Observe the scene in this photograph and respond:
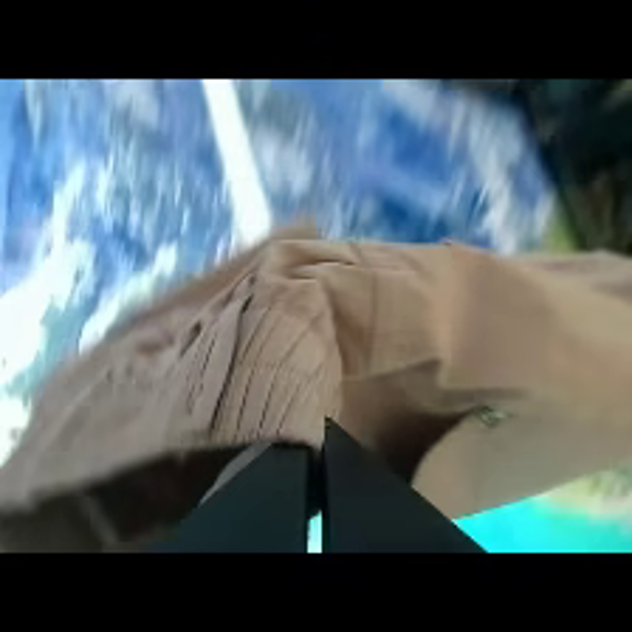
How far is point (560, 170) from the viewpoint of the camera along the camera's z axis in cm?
93.9

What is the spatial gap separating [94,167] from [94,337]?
0.427 ft

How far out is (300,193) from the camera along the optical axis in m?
0.599

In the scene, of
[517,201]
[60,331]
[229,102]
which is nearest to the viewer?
[60,331]

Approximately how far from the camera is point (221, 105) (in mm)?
581

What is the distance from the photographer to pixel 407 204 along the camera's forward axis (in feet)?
2.284

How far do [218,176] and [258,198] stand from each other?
0.126 ft

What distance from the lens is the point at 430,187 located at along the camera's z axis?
0.737 m

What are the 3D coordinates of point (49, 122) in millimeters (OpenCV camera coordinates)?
(-170, -143, 466)

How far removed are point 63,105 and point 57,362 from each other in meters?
0.197

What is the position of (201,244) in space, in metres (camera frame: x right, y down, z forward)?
(-0.070, -0.064, 0.505)

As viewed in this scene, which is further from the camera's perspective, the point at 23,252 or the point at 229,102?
the point at 229,102

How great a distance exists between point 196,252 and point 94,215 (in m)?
0.078

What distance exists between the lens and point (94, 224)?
1.491 feet

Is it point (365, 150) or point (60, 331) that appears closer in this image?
point (60, 331)

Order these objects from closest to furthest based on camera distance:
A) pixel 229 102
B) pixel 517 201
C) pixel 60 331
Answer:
1. pixel 60 331
2. pixel 229 102
3. pixel 517 201

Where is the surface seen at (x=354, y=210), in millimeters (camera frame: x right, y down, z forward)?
(55, -112, 636)

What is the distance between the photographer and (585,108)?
92.9 cm

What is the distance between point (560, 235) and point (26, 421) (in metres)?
0.727

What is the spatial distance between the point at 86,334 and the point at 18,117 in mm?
160

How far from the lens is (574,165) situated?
3.065ft

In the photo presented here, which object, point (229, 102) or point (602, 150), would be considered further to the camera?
point (602, 150)

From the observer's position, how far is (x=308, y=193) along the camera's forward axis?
606mm
